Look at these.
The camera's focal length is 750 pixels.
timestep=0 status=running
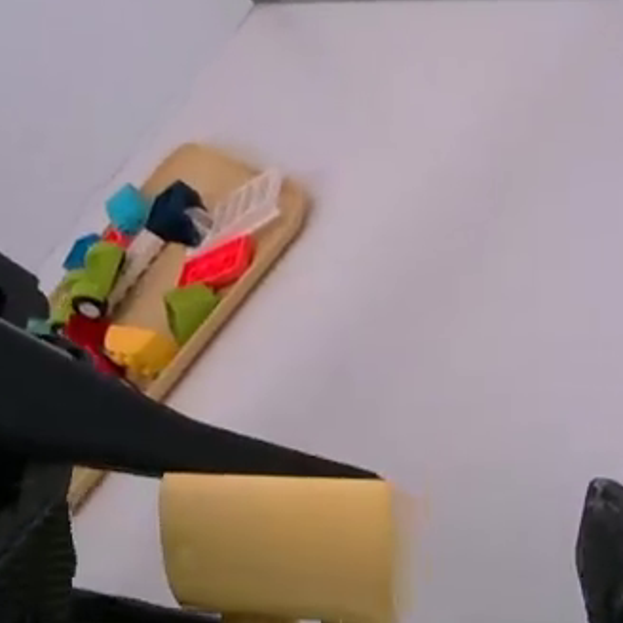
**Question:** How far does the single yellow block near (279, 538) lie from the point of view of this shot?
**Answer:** Approx. 10.3 centimetres.

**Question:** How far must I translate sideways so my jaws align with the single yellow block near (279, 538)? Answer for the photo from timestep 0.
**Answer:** Left by 0.6 centimetres.

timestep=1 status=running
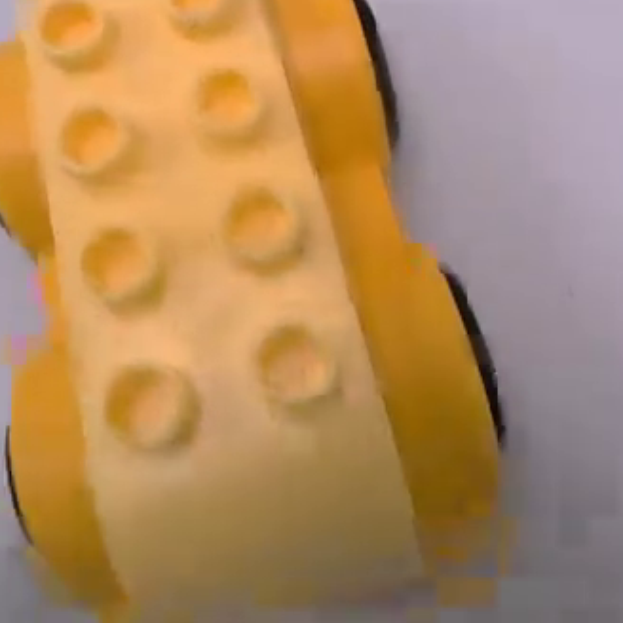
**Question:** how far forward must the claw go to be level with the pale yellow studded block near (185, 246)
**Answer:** Approx. 0.5 centimetres.

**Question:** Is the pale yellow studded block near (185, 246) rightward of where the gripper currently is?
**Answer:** Nope.

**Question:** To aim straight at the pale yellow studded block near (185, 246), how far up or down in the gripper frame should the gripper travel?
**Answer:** Up by 3.7 centimetres.

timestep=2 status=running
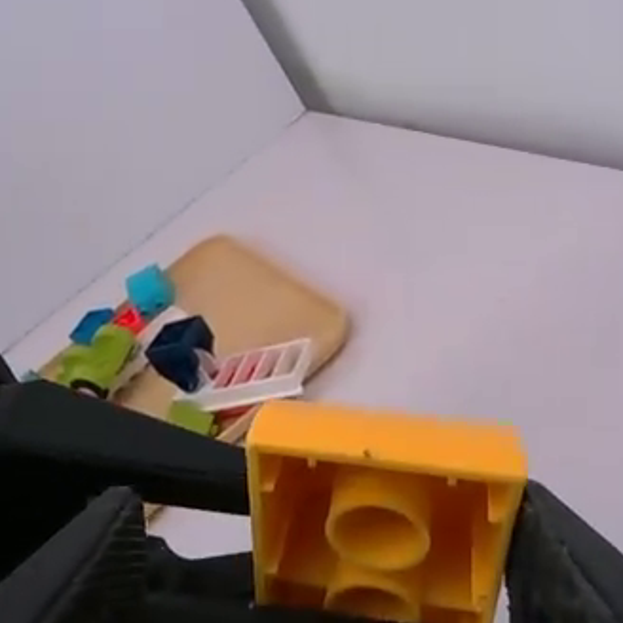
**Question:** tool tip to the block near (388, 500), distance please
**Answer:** Approx. 1.2 centimetres.

